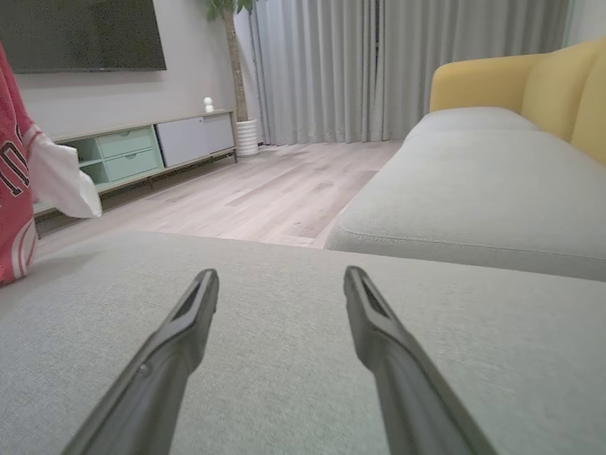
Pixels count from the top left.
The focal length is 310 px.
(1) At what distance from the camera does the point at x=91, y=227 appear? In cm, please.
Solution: Its depth is about 170.3 centimetres.
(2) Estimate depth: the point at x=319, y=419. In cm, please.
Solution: 17.8 centimetres, roughly.
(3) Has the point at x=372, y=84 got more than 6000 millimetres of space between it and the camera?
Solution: No.
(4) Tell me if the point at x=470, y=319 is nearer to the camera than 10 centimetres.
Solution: No.
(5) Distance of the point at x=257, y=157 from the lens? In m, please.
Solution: About 3.284 metres from the camera.
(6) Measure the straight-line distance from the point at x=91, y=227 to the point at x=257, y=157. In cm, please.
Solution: ~189.2 centimetres
